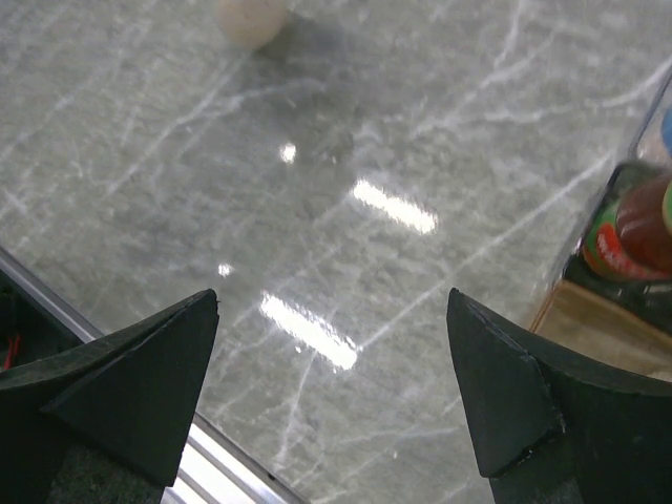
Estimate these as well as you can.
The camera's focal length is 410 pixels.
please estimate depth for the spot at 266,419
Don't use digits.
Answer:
thirty-five centimetres
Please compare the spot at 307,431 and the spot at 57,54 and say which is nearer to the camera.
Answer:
the spot at 307,431
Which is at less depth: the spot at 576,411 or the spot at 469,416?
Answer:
the spot at 576,411
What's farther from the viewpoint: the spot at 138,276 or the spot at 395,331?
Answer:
the spot at 138,276
